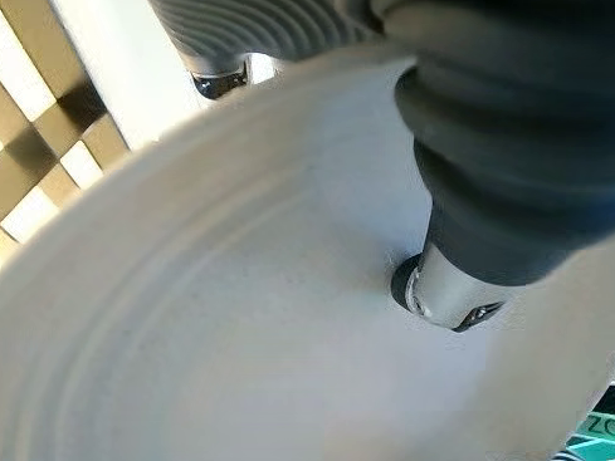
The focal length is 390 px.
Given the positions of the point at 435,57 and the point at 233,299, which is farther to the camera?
the point at 233,299

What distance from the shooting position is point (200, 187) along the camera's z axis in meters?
0.096

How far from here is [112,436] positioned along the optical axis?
0.426 feet

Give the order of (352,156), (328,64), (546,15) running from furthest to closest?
(352,156) → (328,64) → (546,15)

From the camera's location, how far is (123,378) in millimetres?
123

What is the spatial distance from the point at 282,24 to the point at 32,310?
0.274 ft

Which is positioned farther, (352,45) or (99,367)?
(99,367)

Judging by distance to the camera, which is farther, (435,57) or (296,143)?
(296,143)

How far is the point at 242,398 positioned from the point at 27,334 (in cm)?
8.2

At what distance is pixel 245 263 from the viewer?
124 millimetres

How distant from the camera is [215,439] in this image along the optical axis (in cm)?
15.6

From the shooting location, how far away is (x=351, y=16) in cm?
6.4

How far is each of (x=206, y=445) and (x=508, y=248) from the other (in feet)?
0.454

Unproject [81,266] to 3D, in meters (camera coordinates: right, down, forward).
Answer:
(-0.052, 0.009, 0.094)

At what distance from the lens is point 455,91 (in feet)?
0.202

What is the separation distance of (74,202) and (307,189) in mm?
56

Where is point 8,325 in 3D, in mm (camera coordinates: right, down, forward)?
(-65, 21, 89)

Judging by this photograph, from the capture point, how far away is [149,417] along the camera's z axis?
0.449 feet

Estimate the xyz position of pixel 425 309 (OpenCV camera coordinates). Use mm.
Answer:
(35, 24, 115)

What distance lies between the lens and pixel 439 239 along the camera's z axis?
97 mm

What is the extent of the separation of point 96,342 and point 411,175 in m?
0.101

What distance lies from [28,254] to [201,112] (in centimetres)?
4.4

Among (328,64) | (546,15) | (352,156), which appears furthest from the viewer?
(352,156)
